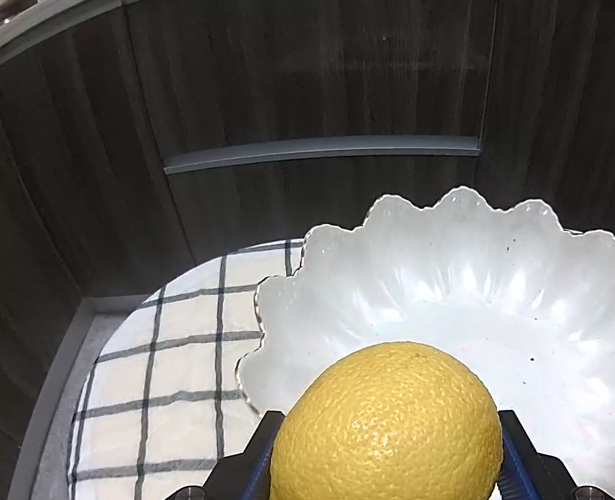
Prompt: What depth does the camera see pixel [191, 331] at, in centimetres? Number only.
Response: 32.9

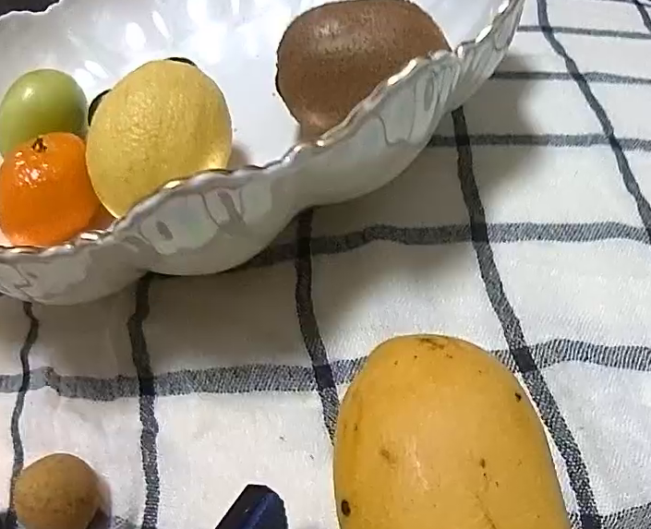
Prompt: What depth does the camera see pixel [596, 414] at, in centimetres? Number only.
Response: 13.3

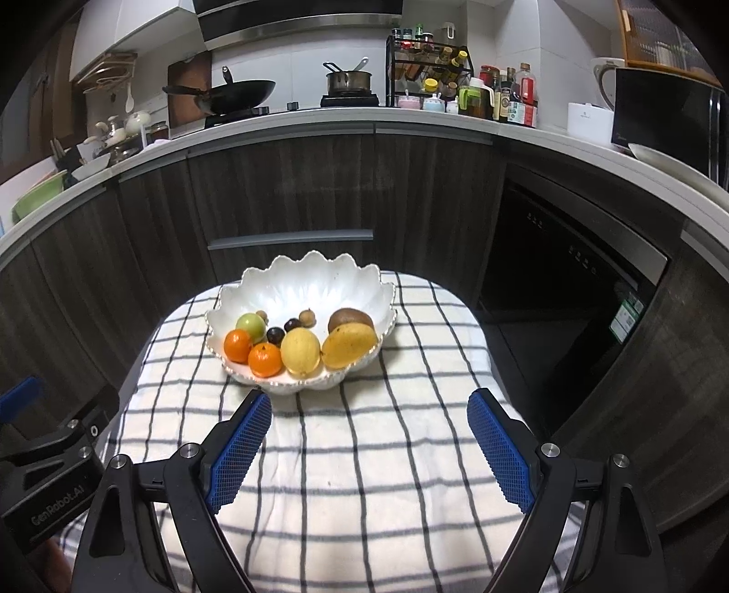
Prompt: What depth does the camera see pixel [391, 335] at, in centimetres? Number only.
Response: 44.1

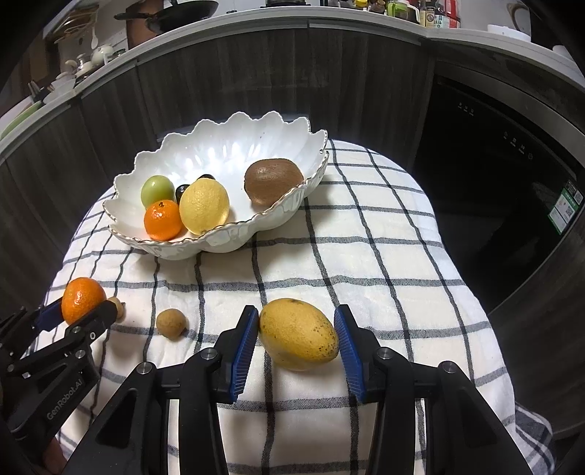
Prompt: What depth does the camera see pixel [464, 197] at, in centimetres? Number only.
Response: 53.0

